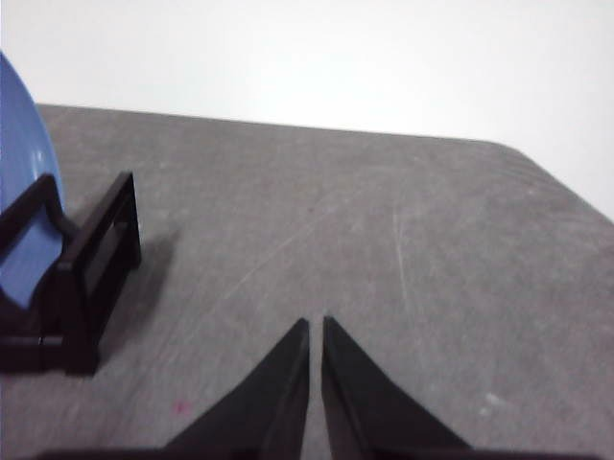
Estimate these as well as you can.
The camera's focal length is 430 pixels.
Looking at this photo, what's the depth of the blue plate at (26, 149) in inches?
12.6

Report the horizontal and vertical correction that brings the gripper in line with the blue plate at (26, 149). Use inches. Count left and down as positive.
(+8.4, -0.4)

